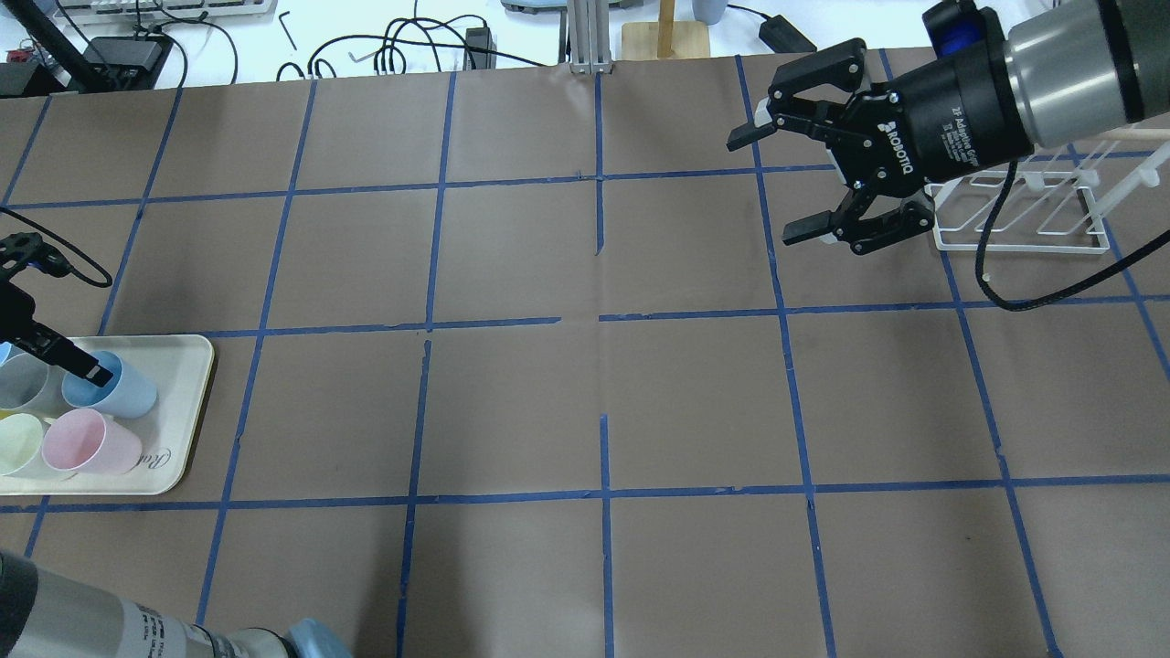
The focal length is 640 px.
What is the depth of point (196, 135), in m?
1.064
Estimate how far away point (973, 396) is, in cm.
81.1
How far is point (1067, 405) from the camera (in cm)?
80.0
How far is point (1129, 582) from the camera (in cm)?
71.7
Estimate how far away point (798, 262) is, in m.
0.903
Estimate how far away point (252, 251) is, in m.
0.959
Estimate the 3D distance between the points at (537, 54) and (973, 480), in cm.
99.6
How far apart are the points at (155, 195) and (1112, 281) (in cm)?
141.9
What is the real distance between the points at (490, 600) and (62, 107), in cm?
112.8
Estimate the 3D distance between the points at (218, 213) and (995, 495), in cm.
115.4
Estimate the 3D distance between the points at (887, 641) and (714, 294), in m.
0.460
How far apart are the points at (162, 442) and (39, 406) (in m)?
0.151
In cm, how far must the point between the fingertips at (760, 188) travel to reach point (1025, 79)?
18.1
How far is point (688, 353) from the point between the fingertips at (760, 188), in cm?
39.2
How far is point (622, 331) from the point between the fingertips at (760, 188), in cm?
40.5
